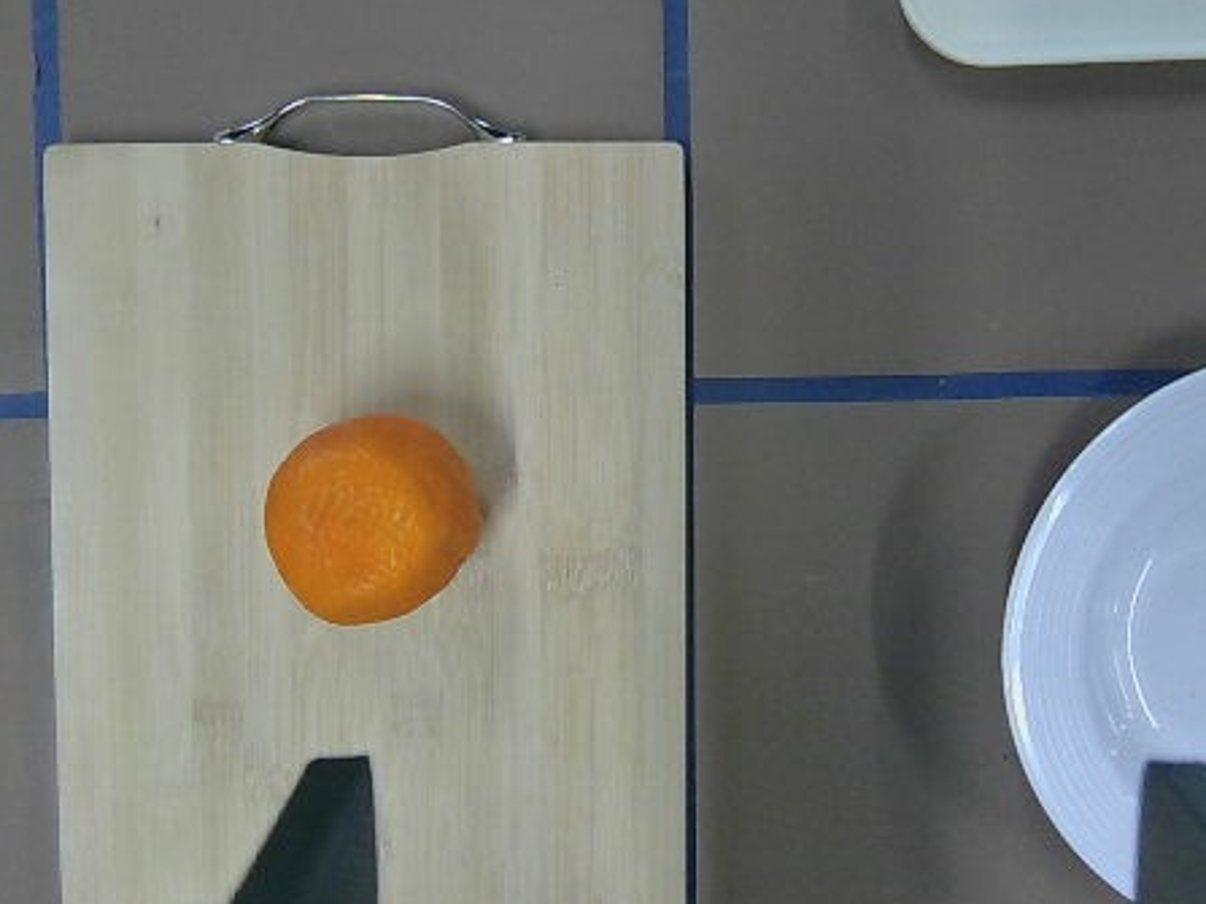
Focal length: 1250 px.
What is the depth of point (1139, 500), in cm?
46.1
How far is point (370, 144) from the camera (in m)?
0.479
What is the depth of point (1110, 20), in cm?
47.4
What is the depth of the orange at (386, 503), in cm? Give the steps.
Actual span ≈ 7.4 cm
Opposite edges: (286, 585), (456, 448)
Span in pixels = √((456 − 286)² + (585 − 448)²) = 218 px
Distance = focal length × actual span ÷ span in pixels = 1250 × 7.4 ÷ 218 = 42.4 cm
